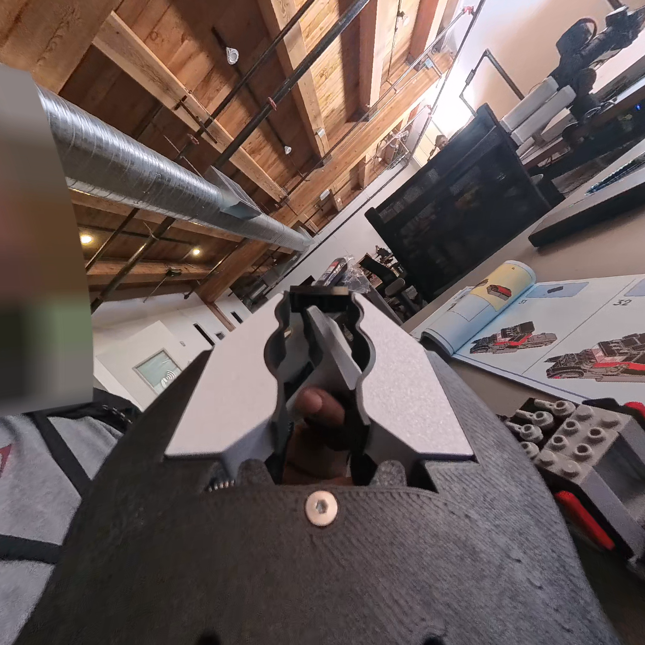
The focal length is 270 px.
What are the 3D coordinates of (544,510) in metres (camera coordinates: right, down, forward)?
(0.045, 0.038, 0.055)

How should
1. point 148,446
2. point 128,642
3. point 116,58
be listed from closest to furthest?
point 128,642 < point 148,446 < point 116,58

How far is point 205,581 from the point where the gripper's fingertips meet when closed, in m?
0.125

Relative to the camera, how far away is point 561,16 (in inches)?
125.62

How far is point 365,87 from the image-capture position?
4.598m

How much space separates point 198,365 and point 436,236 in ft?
3.203

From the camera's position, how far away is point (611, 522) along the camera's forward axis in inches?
3.48

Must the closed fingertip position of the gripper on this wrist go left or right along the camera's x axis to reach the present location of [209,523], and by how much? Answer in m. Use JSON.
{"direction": "left", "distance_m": 0.019}

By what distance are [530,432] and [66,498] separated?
33.2cm

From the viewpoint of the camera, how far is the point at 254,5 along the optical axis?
8.260 feet

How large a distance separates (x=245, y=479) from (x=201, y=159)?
14.046 ft

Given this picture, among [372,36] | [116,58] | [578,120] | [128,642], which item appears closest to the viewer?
[128,642]

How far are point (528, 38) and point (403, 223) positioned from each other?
200.26 inches

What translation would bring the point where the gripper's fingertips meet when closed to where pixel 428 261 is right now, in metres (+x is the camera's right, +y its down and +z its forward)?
(0.376, -0.200, 0.804)

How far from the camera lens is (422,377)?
8.5cm

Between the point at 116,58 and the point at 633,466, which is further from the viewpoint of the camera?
the point at 116,58

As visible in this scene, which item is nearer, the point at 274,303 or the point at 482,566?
the point at 482,566

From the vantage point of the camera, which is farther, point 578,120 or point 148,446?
point 578,120

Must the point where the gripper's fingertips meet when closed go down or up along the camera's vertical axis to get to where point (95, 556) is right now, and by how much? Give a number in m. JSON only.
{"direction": "down", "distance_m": 0.055}

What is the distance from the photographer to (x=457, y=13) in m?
4.258

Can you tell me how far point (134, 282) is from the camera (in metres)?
4.685

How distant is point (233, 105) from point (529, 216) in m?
3.681

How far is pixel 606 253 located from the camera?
26.2 cm

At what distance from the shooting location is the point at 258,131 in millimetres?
3949

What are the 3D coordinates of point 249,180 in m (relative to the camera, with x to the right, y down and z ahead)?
(-1.283, -2.474, 4.728)

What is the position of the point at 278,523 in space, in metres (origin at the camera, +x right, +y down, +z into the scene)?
(-0.008, 0.036, 0.048)

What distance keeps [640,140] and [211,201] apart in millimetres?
3227
